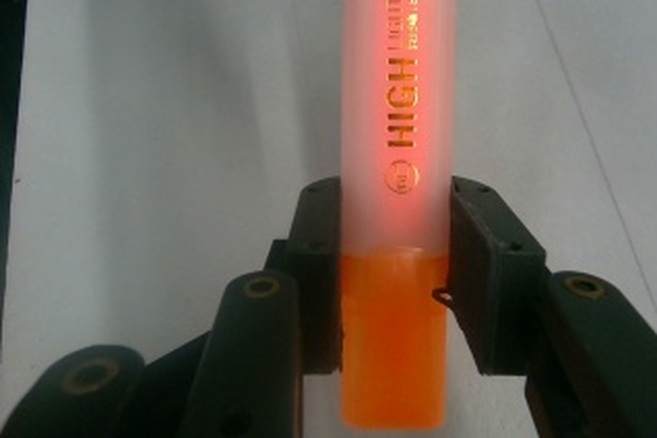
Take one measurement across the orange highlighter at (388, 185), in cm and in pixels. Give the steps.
Physical size ≈ 2.0 cm
Edge pixels: (345, 185), (450, 186)
Size in pixels = √((450 - 345)² + (186 - 185)²) = 105 px
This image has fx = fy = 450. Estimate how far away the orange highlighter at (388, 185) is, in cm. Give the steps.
Depth = focal length · physical size / size in pixels = 450 · 2.0 / 105 = 8.6 cm
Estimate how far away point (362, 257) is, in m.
0.08
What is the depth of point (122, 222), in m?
0.15
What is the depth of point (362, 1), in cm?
7.9
